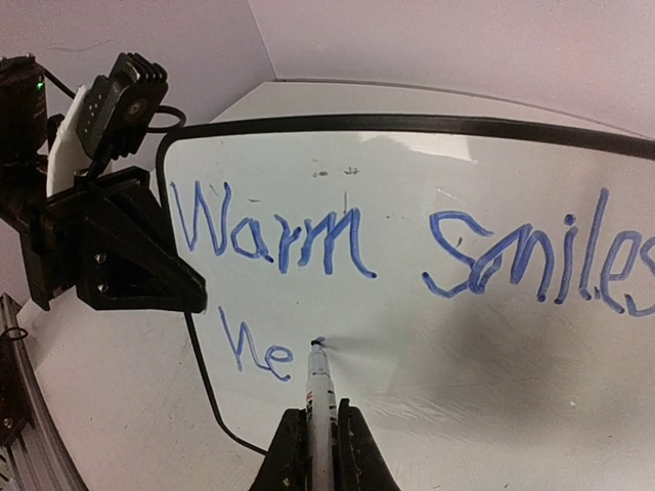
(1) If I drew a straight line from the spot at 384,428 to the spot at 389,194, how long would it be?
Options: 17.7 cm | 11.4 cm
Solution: 11.4 cm
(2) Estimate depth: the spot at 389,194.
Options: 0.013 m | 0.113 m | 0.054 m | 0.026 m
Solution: 0.113 m
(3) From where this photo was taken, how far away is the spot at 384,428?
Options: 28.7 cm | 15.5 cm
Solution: 15.5 cm
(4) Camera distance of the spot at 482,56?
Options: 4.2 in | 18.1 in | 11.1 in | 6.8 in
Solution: 18.1 in
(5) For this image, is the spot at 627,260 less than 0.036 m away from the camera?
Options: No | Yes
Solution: No
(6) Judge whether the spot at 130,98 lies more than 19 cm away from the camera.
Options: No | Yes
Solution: No
